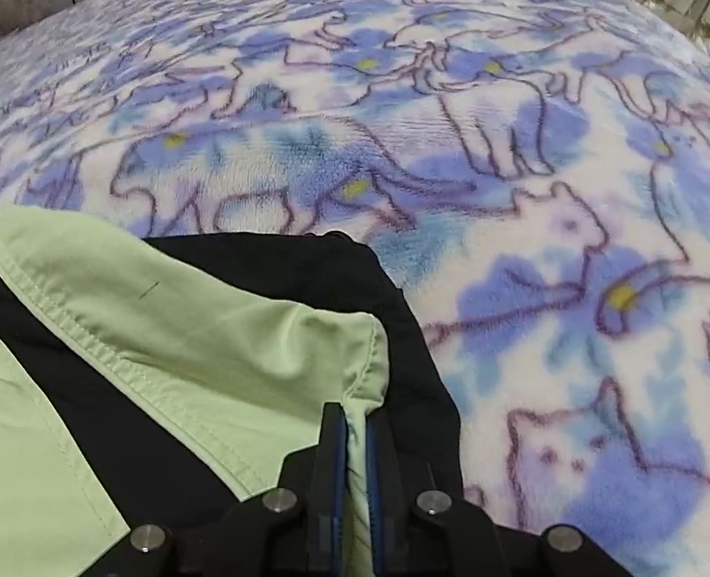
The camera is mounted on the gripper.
[INFO] depth reading for the fleece blanket near (596,216): 6 inches
[INFO] the garment near (5,453) depth (from camera): 4 inches
[INFO] the point at (519,146) camera distance: 7 inches
[INFO] sensor-to-point at (567,575) distance: 2 inches
[INFO] dist the fleece blanket near (596,216) to the garment near (5,453): 9 inches
[INFO] range to the point at (628,449): 4 inches
[INFO] the point at (267,270) depth: 6 inches
[INFO] deeper of the point at (51,291) and the point at (664,428): the point at (51,291)
